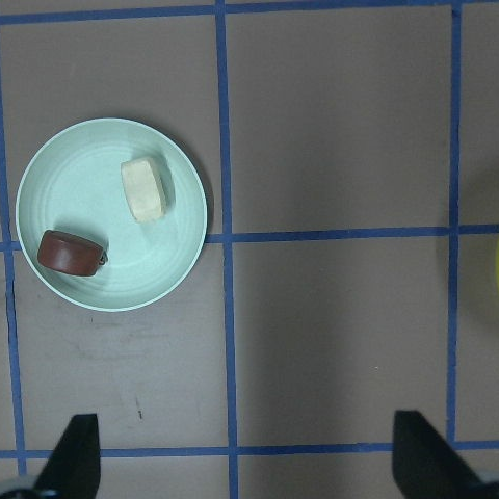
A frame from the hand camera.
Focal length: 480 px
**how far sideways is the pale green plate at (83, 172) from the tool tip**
left by 14.4 cm

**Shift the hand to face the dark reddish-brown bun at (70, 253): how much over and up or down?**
left by 14.8 cm, then up by 2.1 cm

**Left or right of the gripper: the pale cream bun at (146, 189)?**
left

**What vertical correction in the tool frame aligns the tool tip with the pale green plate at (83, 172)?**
up by 10.4 cm

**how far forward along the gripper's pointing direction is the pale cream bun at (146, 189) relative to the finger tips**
32.2 cm

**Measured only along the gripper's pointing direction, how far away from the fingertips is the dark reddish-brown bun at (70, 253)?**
32.6 cm

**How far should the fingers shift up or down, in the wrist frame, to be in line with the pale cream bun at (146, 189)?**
up by 8.4 cm

